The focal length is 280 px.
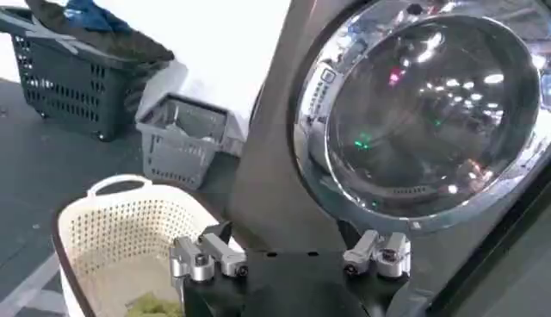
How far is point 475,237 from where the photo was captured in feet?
2.505

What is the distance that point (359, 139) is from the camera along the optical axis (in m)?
0.646

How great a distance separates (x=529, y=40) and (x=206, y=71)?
1.044 metres

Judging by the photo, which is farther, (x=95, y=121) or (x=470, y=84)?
(x=95, y=121)

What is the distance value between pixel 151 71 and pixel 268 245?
2.707 feet

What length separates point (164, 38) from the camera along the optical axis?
115.0 centimetres

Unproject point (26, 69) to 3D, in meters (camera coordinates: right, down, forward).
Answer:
(-0.871, -0.314, 0.994)

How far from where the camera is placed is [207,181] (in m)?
1.115

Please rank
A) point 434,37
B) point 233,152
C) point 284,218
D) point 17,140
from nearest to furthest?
point 434,37 → point 284,218 → point 17,140 → point 233,152

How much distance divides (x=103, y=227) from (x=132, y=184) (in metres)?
0.350

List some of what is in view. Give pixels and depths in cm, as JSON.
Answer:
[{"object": "cream basket", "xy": [129, 233], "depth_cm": 66.8}, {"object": "grey basket", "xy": [181, 138], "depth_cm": 89.4}, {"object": "dryer door", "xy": [422, 112], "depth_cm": 62.0}]

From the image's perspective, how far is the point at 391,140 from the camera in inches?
25.88

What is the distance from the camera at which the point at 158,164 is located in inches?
37.82

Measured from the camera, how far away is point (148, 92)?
1.261m

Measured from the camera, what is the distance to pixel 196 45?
116.6cm

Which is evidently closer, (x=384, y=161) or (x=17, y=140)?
(x=384, y=161)

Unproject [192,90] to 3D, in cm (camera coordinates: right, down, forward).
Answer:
(-36.1, -30.5, 126.3)

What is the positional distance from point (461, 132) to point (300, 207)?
15.75 inches
